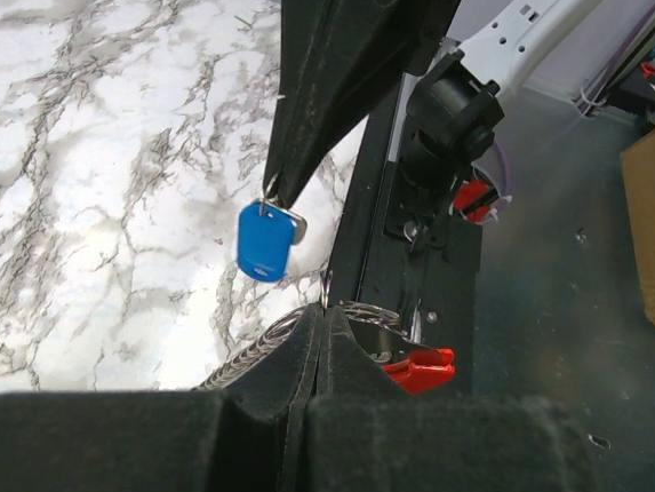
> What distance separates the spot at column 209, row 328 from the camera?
About 39.1 centimetres.
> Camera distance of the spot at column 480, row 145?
42.8 centimetres or so.
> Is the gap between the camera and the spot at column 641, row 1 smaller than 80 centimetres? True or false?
true
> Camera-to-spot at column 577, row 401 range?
About 42.9 centimetres from the camera.
